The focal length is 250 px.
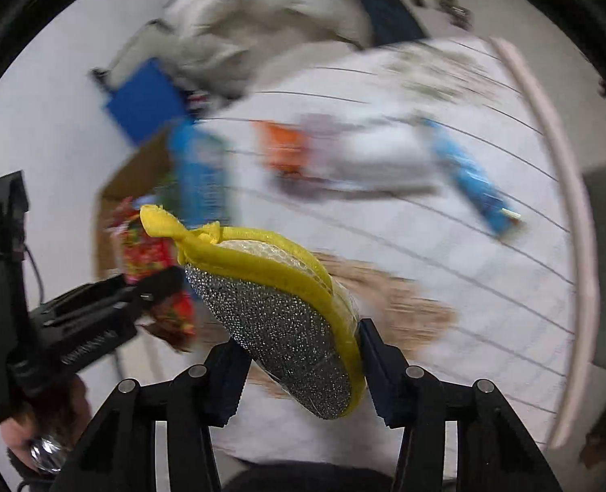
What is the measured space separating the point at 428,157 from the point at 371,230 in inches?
4.61

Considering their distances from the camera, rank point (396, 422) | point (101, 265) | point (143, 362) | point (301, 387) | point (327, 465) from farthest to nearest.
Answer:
point (143, 362) > point (101, 265) > point (327, 465) > point (301, 387) > point (396, 422)

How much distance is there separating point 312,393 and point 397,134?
0.965ft

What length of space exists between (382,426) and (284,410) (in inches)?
5.96

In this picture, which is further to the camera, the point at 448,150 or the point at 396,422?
the point at 448,150

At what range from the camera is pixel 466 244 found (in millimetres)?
241

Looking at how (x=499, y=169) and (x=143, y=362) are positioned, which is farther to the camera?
(x=143, y=362)

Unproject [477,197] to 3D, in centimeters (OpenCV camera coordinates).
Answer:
(20.2, -5.9, 23.5)

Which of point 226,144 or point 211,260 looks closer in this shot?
point 211,260

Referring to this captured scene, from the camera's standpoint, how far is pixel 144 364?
48.1 cm

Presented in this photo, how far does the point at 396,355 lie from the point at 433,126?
28.7 cm

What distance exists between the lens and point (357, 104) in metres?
0.295

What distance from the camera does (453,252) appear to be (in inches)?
9.71

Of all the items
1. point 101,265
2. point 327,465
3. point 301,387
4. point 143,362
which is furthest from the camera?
point 143,362

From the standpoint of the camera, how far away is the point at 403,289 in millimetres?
269

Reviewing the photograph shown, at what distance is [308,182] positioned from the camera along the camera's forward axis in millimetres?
315

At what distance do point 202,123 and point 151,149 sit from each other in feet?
0.389

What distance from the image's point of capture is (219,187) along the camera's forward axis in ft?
1.190

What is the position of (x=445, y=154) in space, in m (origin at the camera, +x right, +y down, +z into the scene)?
(0.170, -0.113, 0.251)

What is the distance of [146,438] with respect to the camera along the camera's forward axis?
0.047m

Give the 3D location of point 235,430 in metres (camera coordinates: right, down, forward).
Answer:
(-0.129, 0.346, 0.363)

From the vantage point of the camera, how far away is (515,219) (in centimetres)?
21.4

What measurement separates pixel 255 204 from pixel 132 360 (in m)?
0.560
